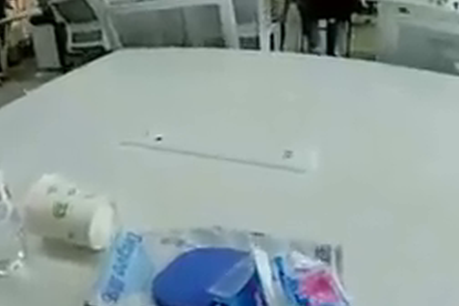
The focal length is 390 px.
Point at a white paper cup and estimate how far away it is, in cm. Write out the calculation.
Pixel: (68, 214)
Edge pixels: (62, 239), (79, 187)
Size in the image = √((79 - 62)² + (239 - 187)²) = 55 px
Real size ≈ 5.7 cm
Depth = focal length · real size / size in the image = 390 · 5.7 / 55 = 40.4 cm
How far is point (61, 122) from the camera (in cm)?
72.6
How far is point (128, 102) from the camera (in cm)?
78.4
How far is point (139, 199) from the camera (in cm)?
48.0
